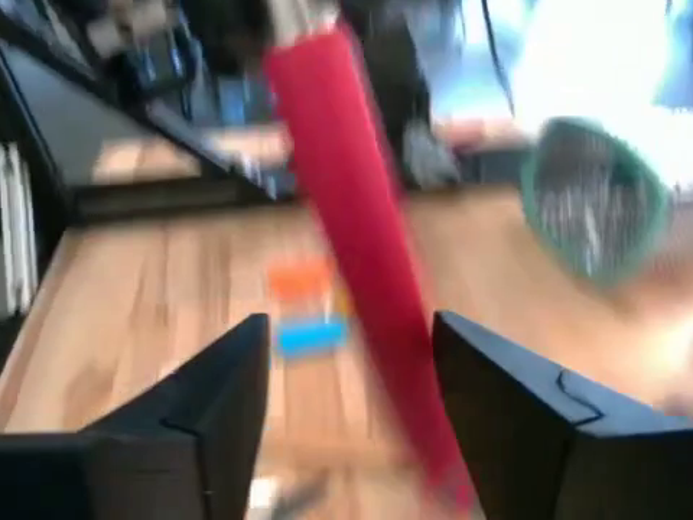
* **farthest of pixel 571,486 and pixel 426,100:** Pixel 426,100.
* **the red handle near 354,247 camera distance:** 104 mm.
* **distance from camera to pixel 6,429:** 328 mm.
* **range the red handle near 354,247 to pixel 566,460:** 56 mm.
* **pixel 566,460 range from camera:** 64 mm.
* **pixel 452,360 z-depth:** 97 mm.
* **distance from camera to pixel 15,136:** 413 mm.
